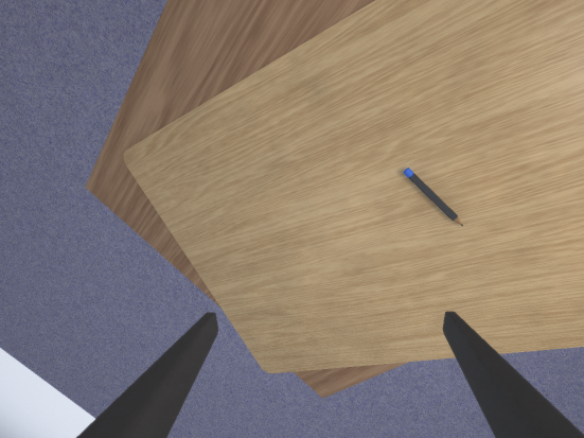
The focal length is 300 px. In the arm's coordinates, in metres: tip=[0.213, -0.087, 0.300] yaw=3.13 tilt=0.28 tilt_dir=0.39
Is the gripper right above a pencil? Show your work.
Pencil: pixel (431, 195)
Where the gripper would land: (382, 177)
Gap right in the image ≈ 0.052 m
Gap up in the image ≈ -0.013 m
Image right, in the arm's axes = (cos(yaw), sin(yaw)) = (cos(3.13), sin(3.13)) = (-1.000, 0.012)
Image up, in the arm's axes = (-sin(yaw), cos(yaw)) = (-0.012, -1.000)
Move = gap right × image right + gap up × image up = 0.052 × (-1.000, 0.012) + (-0.013) × (-0.012, -1.000) = (-0.052, 0.014) m
Target = tip + move = (0.213, -0.087) + (-0.052, 0.014) = (0.161, -0.073) m
Length of the move = √((-0.052)² + 0.014²) = 0.054 m
Lined up (within 0.02 m)? 0.054 ≥ 0.02, so no
